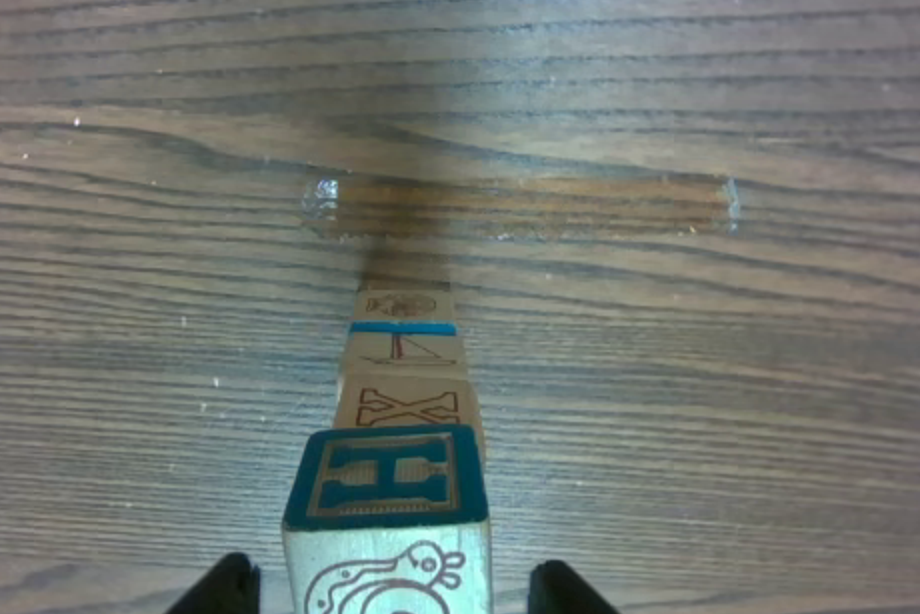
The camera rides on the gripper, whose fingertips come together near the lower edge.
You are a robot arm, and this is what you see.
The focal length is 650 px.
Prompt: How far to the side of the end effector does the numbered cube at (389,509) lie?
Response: Around 0.3 cm to the left.

